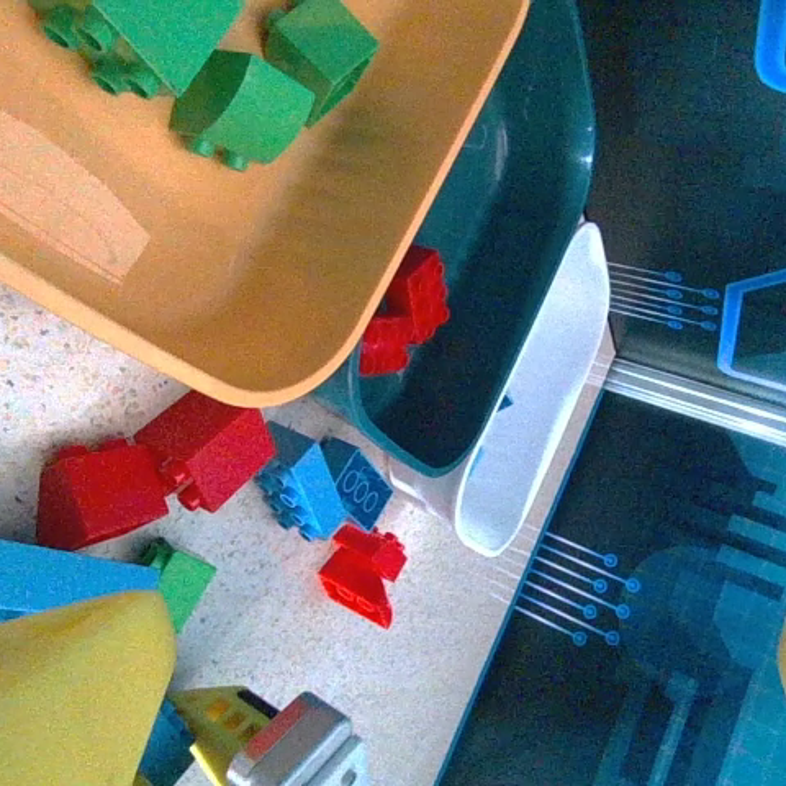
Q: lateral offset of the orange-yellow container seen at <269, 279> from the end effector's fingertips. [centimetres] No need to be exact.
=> 8 centimetres to the left, approximately.
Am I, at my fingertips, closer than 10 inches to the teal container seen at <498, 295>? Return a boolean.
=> False
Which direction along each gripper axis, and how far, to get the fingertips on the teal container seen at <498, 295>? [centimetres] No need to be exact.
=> It's 1 centimetre to the right, 6 centimetres down and 33 centimetres forward in the gripper's frame.
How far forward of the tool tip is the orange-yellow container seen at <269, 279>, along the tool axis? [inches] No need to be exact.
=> 7 inches in the pointing direction.
